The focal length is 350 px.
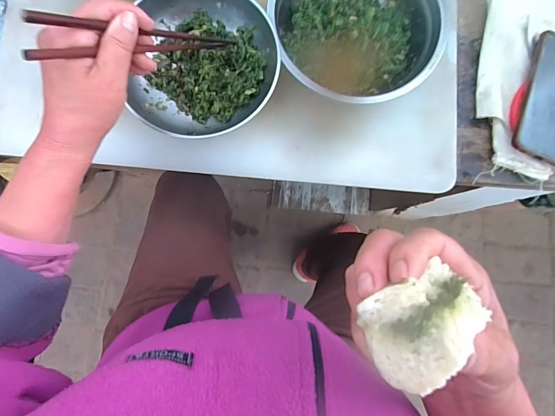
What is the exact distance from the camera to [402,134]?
18.79 inches

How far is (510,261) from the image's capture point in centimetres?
128.4

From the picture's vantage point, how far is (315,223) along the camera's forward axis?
1165 millimetres

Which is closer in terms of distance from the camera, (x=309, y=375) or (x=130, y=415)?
(x=130, y=415)

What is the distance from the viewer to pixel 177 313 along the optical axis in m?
0.42

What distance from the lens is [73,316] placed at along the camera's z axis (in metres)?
0.98

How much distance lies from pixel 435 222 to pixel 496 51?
80.8cm

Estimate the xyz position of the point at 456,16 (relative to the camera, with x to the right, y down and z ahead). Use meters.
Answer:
(0.243, -0.266, 0.496)

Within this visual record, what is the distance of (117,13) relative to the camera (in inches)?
9.41

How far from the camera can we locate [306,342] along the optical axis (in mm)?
271

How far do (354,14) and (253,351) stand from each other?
397mm

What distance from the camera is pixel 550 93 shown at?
473 mm

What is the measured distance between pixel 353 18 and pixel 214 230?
375 millimetres

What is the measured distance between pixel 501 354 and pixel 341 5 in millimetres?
399

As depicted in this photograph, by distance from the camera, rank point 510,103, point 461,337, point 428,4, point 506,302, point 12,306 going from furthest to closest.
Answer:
point 506,302 → point 510,103 → point 428,4 → point 12,306 → point 461,337

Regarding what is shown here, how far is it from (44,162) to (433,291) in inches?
10.33

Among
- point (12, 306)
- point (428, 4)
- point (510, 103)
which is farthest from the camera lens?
point (510, 103)

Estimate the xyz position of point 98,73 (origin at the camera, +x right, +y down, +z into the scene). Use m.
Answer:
(-0.129, -0.097, 0.232)

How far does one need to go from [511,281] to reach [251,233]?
2.886ft

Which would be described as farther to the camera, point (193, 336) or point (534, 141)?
point (534, 141)

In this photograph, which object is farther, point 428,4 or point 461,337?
point 428,4

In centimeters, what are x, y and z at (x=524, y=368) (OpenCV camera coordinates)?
(78.3, 51.2, 126.4)

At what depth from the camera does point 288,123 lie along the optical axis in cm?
44.9
